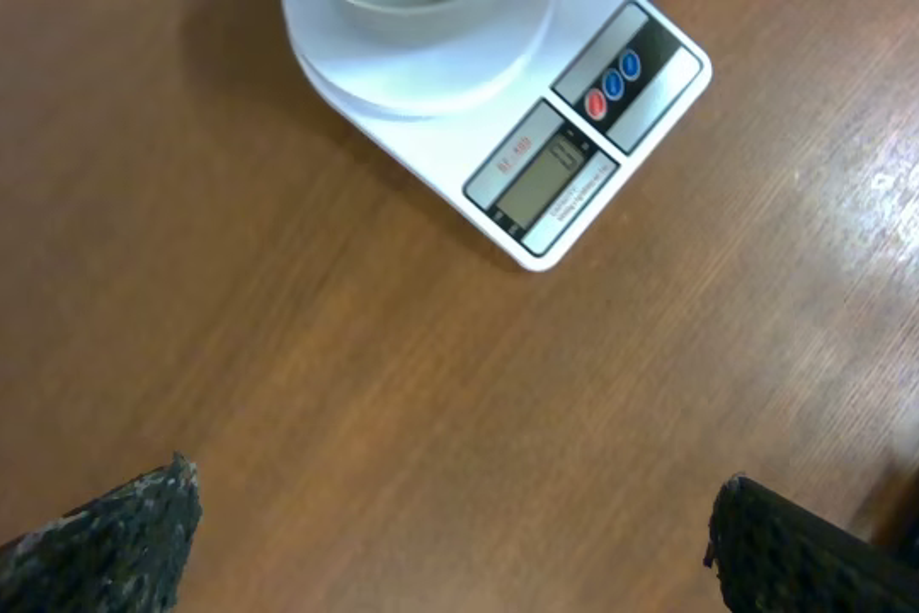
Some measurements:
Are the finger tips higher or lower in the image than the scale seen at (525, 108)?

The finger tips are lower in the image.

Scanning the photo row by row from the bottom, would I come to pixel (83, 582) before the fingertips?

Yes.

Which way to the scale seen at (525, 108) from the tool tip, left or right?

Right!

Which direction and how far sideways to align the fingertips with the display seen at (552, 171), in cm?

Something like 4.7 centimeters to the right.

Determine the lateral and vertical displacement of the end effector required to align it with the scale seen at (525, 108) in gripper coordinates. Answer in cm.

You'd move 3.3 centimeters to the right and 3.8 centimeters up.

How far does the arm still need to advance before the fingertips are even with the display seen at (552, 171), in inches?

About 8.8 inches along the axis.

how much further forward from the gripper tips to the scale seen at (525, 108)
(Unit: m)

0.238 meters ahead.

